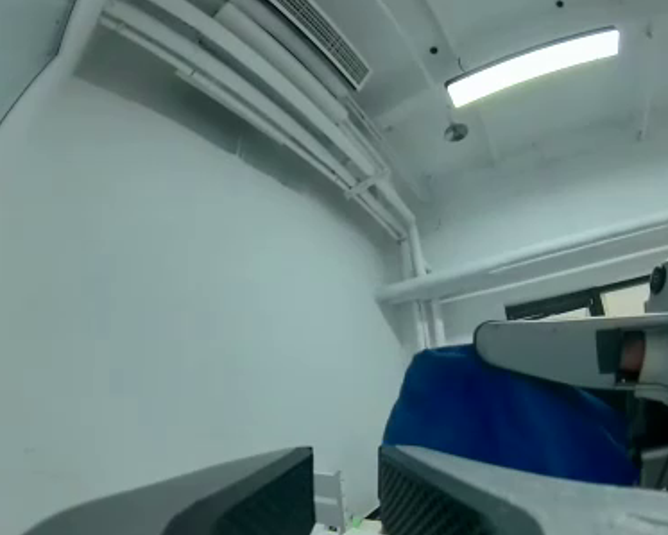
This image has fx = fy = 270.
Checking the cloth at pixel column 507, row 416 against the spot at column 466, row 501, the one with less depth is the spot at column 466, row 501.
The spot at column 197, row 340 lies at a distance from the cloth at pixel column 507, row 416 of about 1.261 metres.
From the lens, the spot at column 122, row 158 is about 1.098 metres away.
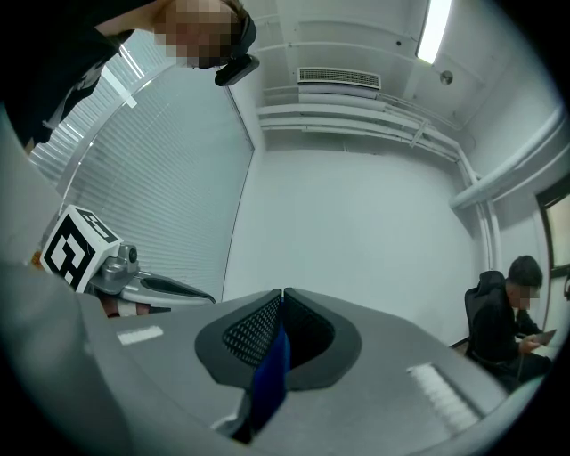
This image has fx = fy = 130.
Checking the spot at column 197, row 215 against the spot at column 162, row 207, the one with less depth is the spot at column 162, row 207.
The spot at column 330, row 195 lies at a distance from the spot at column 215, row 167 of about 1.156 metres.
From the lens, the spot at column 248, row 128 is about 1.204 metres away.
